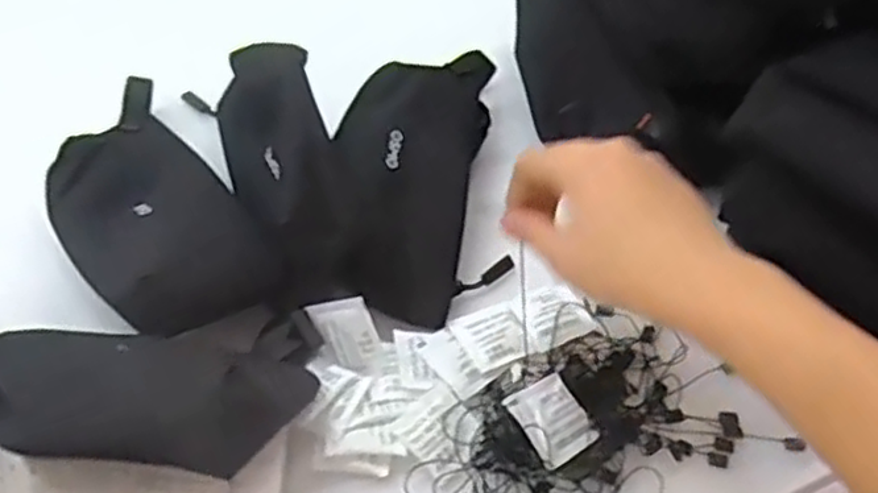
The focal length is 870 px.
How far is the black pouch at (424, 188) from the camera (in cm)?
53.7
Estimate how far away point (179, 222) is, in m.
0.499
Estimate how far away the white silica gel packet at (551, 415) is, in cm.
45.2
